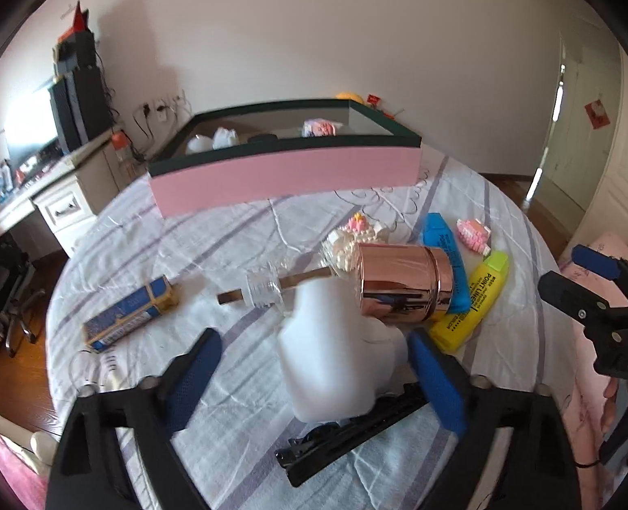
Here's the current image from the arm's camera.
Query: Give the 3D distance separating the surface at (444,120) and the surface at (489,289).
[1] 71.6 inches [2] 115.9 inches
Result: [1] 71.6 inches
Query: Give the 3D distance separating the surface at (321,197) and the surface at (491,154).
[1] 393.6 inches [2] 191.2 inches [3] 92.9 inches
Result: [3] 92.9 inches
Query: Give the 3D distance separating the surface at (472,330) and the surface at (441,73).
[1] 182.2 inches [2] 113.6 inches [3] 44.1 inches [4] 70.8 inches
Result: [4] 70.8 inches
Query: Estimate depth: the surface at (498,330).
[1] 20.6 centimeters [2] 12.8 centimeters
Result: [2] 12.8 centimeters
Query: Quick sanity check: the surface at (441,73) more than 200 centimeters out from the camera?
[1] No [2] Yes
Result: [1] No
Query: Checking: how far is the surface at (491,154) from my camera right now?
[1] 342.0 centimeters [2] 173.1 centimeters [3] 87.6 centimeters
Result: [2] 173.1 centimeters
